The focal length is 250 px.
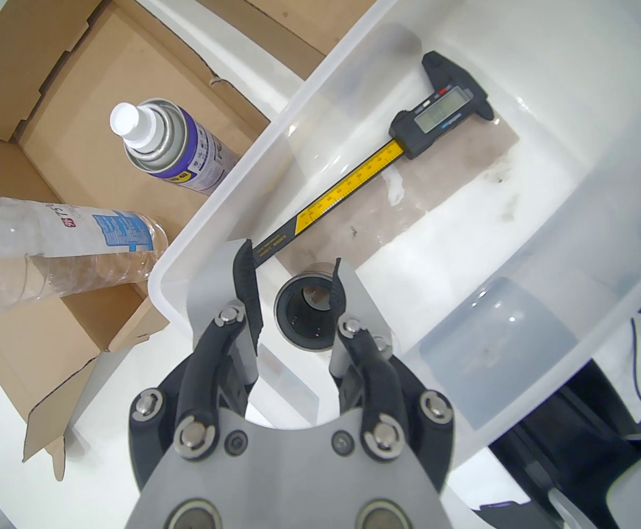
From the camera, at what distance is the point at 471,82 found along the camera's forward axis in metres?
0.195

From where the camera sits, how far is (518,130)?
0.678 ft

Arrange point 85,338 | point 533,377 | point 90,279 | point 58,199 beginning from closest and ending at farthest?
1. point 533,377
2. point 90,279
3. point 85,338
4. point 58,199

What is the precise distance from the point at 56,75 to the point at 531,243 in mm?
511

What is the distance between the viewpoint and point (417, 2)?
13.9 cm

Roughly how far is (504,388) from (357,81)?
200mm

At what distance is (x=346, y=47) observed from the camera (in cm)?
12.3

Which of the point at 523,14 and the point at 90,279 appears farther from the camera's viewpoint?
the point at 523,14

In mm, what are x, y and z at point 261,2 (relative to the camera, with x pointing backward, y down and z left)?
(-214, -242, 53)

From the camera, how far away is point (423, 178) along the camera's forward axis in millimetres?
213

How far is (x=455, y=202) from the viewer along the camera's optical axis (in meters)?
0.214

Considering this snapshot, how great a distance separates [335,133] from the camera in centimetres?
20.7

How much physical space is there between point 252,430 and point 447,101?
0.240m

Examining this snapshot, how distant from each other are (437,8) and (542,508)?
3.269 feet

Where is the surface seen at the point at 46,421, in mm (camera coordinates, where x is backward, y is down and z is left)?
(-182, 141, 244)

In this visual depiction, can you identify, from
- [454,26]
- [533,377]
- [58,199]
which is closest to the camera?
[533,377]

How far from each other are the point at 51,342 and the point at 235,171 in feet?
0.806

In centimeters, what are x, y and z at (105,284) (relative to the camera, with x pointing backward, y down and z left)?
(-18.0, 1.6, 17.1)

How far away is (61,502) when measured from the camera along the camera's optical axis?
282 mm

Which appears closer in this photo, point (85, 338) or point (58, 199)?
point (85, 338)

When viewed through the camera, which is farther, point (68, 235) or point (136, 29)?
point (136, 29)

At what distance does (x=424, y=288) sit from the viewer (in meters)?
0.221

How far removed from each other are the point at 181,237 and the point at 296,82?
0.580 feet
